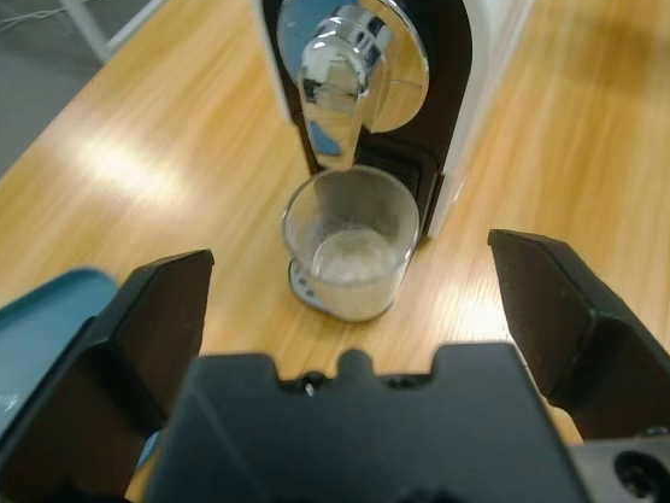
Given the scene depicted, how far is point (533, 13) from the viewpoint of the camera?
40.6 cm

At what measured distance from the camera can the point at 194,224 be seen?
12.92 inches

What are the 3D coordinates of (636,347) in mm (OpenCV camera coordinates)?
(58, 19, 65)

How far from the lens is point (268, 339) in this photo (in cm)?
27.6

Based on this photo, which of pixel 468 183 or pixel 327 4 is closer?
pixel 327 4

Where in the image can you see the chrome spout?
[339,80]

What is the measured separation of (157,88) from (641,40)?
0.52m

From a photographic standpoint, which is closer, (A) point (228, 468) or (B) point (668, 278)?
(A) point (228, 468)

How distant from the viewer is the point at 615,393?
0.07m

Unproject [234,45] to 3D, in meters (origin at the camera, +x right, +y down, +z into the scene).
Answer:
(-0.114, -0.233, 0.428)

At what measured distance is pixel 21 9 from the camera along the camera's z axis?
73.36 inches

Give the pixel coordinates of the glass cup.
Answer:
(352, 244)

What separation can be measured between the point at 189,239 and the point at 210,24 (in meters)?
0.29

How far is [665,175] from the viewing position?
304mm

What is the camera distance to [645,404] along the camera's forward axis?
2.45 inches

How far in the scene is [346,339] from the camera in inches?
10.63

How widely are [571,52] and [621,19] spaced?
0.08 meters

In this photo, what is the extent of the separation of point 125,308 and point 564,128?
1.272 feet
